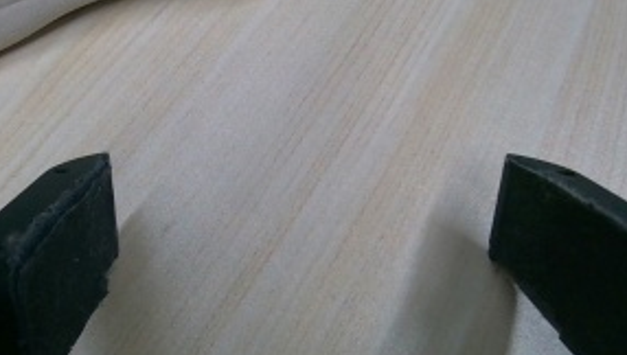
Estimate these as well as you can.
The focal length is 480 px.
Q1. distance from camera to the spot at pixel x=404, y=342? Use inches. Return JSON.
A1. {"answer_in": 3.9}

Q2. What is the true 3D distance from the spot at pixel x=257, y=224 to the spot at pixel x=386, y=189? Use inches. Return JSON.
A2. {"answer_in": 1.2}

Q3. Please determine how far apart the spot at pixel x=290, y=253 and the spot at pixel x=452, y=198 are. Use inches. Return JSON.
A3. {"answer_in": 1.6}

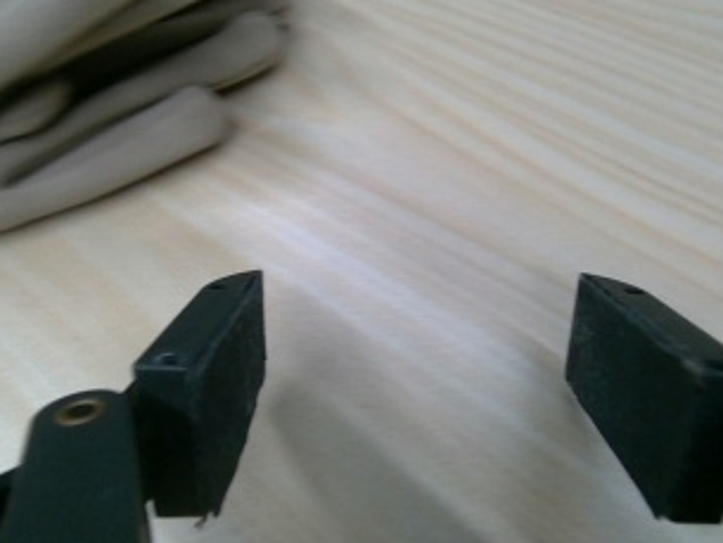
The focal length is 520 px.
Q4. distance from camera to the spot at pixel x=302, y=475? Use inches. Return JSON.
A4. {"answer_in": 4.1}

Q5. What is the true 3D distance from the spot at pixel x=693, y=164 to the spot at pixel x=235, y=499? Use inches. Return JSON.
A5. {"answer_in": 5.5}

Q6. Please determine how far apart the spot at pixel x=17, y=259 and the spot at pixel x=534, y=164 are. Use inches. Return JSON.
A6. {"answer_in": 5.4}

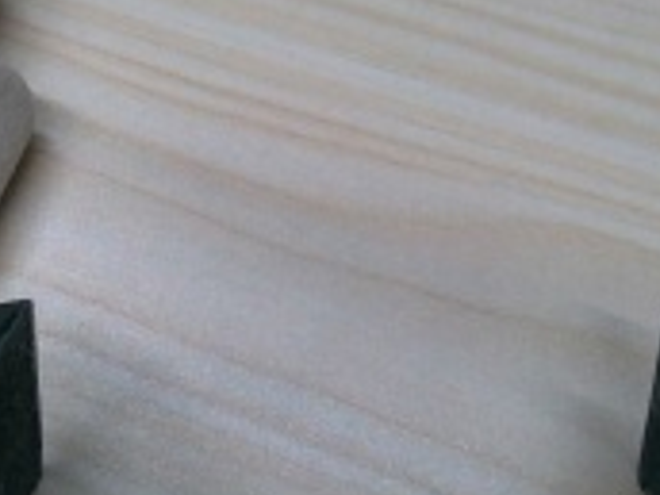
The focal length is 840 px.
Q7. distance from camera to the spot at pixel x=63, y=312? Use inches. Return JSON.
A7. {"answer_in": 4.4}

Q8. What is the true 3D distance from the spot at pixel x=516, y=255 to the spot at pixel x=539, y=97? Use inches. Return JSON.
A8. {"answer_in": 1.2}

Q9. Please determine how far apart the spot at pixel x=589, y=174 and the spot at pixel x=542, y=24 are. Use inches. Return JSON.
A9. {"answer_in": 1.2}

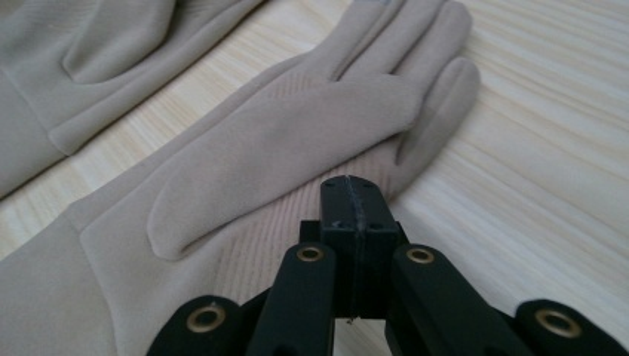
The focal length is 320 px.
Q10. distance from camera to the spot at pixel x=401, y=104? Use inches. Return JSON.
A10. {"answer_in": 3.8}

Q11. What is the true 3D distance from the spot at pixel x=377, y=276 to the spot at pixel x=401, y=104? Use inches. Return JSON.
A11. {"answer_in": 2.0}

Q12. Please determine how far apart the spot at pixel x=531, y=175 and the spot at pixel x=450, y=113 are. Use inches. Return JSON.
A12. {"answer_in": 1.6}

